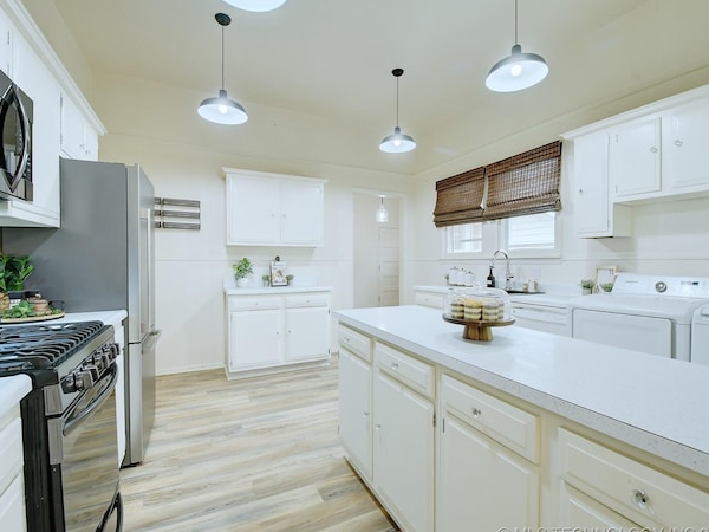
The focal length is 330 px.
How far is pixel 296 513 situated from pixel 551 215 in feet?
11.2

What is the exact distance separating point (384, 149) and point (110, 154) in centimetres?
303

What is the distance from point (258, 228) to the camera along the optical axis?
411cm

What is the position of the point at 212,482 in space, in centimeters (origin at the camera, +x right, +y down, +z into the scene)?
(-85, 130, 200)

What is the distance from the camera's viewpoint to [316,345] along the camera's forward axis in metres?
4.09

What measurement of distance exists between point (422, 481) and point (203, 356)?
3425 millimetres

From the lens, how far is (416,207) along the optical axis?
17.8 feet

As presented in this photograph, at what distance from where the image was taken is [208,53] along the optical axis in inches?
130

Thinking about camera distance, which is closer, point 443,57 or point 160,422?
point 160,422

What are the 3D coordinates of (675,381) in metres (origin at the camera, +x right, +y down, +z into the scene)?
(0.94, 0.34, 0.94)

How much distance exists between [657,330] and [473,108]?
3361 millimetres

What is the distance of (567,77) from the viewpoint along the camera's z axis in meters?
3.20

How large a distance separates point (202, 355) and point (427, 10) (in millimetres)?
4224

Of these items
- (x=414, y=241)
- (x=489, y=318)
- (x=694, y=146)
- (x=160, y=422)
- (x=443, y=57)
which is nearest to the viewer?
(x=489, y=318)

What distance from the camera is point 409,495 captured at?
4.77 ft

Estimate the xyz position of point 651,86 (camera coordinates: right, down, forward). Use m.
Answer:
(2.40, -1.44, 2.61)

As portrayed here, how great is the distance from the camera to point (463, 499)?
116 centimetres

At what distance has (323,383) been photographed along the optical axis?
141 inches

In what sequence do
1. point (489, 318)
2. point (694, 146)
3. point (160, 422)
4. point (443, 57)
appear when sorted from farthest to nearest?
point (443, 57)
point (160, 422)
point (694, 146)
point (489, 318)

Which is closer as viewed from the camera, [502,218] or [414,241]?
[502,218]

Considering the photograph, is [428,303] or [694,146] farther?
[428,303]

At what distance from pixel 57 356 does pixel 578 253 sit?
374 cm

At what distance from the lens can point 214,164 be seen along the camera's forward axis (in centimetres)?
414
